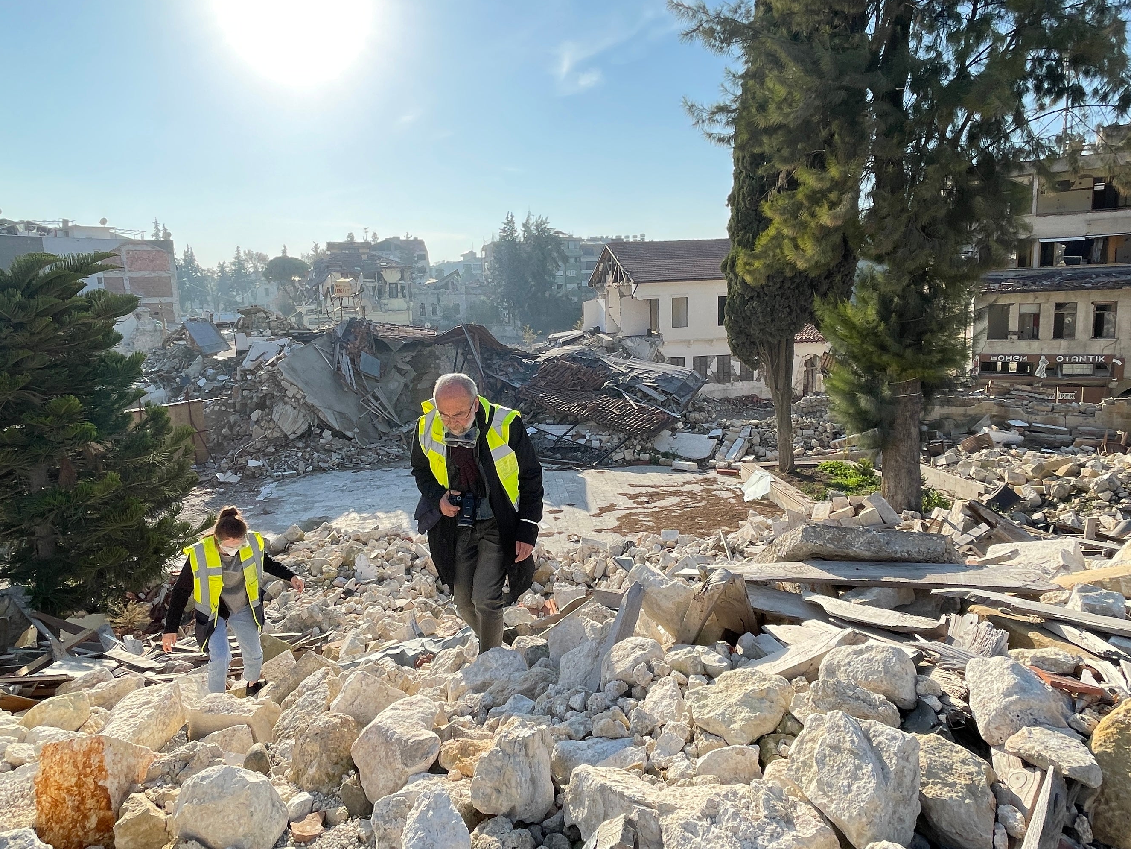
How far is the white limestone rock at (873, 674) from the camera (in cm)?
264.5
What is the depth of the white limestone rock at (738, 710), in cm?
266.4
